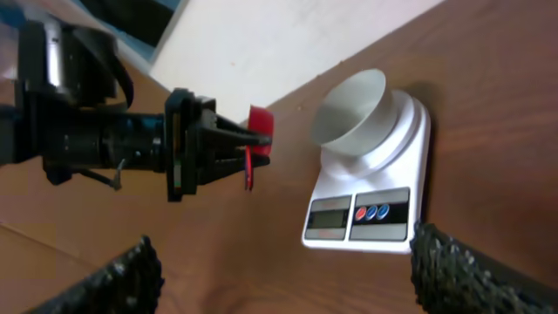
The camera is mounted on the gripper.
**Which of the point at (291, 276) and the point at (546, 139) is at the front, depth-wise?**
the point at (546, 139)

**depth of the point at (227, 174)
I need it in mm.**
287 mm

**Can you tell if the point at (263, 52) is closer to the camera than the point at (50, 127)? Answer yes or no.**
no

